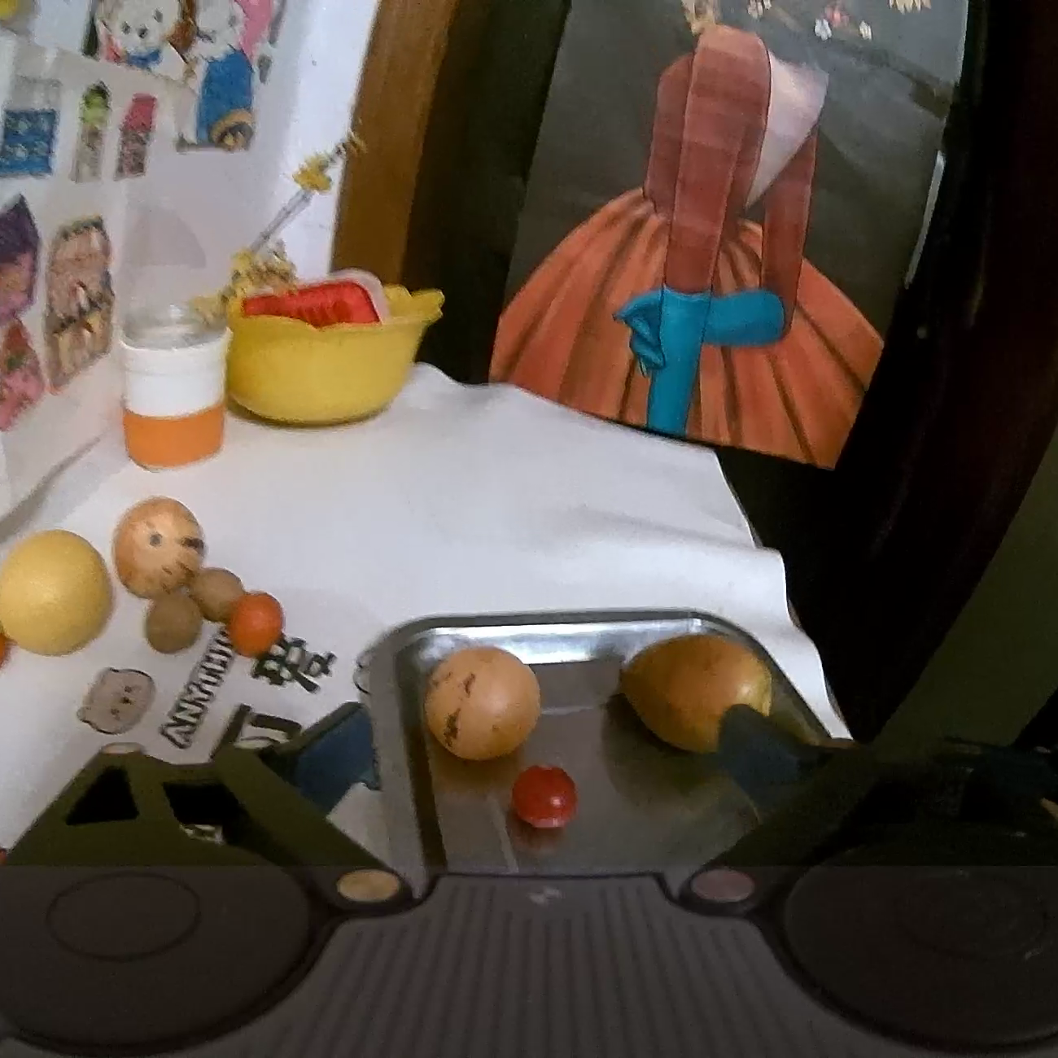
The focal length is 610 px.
**What does the small red fruit at pixel (545, 796) measure across? In inches, please. Tell me briefly.**
Something like 1.0 inches.

**What is the depth value of the yellow fruit at pixel (53, 592)? In inches, please. Tell me briefly.**
I'd say 8.0 inches.

**What's the depth to the small red fruit at pixel (545, 796)? In inches, please. Tell me briefly.**
8.3 inches, roughly.

**I want the one farther from the camera, the counter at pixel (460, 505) or the metal tray. Tell me briefly.**
The counter, I'd say.

